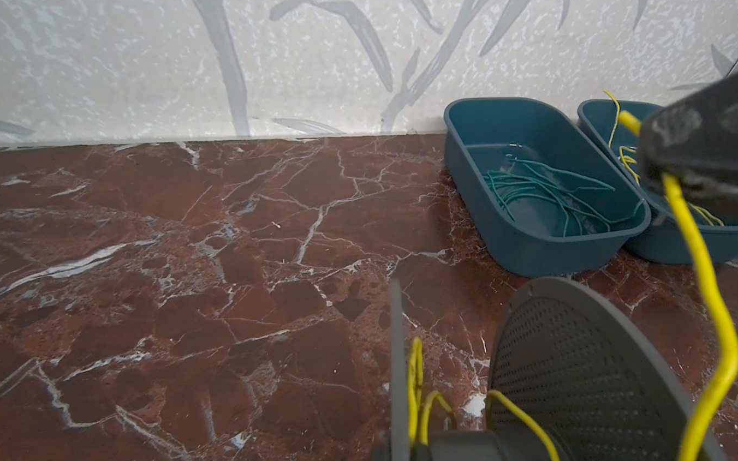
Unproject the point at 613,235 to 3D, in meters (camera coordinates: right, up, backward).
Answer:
(0.222, -0.004, -0.314)

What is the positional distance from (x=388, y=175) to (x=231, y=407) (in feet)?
0.979

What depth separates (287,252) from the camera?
14.80 inches

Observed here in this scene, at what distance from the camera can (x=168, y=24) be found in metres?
0.454

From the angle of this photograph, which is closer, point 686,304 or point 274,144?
point 686,304

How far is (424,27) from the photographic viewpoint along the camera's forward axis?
49.3 centimetres

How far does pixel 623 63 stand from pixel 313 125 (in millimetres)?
493

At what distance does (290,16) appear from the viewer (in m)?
0.465

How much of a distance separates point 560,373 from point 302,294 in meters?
0.251

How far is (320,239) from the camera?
0.390 m

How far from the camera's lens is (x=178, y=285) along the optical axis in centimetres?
34.6

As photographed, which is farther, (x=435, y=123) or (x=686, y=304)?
(x=435, y=123)

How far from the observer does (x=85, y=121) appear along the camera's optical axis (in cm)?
51.0

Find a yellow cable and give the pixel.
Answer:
(715,294)

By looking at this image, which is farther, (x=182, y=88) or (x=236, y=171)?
(x=182, y=88)

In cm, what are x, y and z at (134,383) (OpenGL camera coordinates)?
(-17.2, -10.7, -28.4)

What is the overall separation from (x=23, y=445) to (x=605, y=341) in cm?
34.8

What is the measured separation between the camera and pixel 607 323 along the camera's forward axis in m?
0.102
